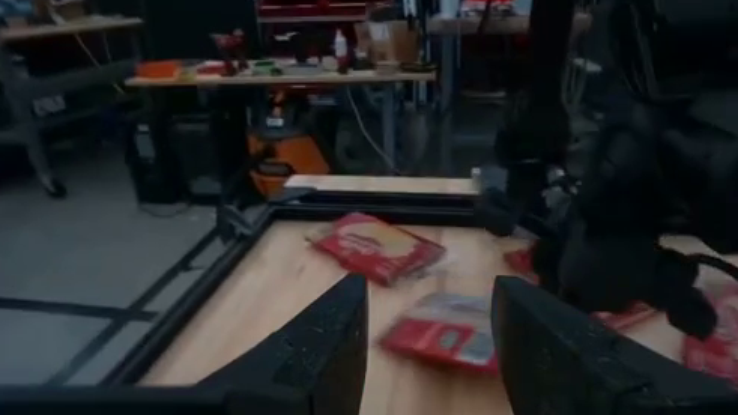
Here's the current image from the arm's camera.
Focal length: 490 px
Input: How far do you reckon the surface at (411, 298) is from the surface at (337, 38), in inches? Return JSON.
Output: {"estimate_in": 103.7}
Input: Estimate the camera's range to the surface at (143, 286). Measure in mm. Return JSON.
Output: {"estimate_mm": 2210}
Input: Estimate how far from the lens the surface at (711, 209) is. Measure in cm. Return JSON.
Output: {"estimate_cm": 23.2}
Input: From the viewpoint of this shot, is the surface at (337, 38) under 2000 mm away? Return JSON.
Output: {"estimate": false}
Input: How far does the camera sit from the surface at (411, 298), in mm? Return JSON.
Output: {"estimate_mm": 526}
